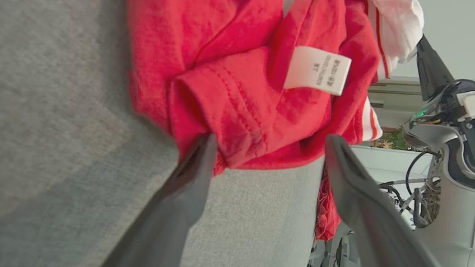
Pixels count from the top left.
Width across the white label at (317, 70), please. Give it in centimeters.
I'd say 2 centimeters.
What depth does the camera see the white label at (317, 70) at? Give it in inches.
I'd estimate 5 inches.
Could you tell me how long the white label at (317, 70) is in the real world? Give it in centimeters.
Probably 3 centimeters.
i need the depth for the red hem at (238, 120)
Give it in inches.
Around 4 inches.
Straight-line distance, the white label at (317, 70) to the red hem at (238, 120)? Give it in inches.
Around 2 inches, point to point.
